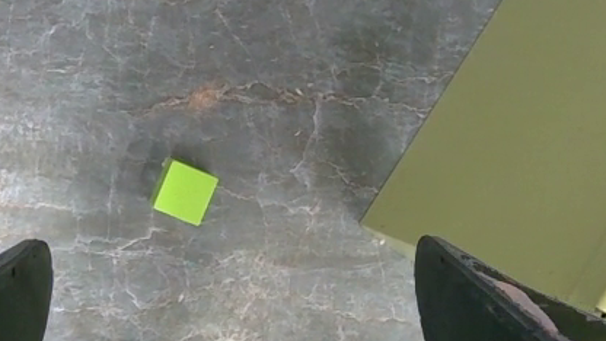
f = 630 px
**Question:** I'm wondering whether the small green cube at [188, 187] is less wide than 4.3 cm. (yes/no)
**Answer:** yes

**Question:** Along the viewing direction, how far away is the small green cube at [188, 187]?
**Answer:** Roughly 30.1 cm.

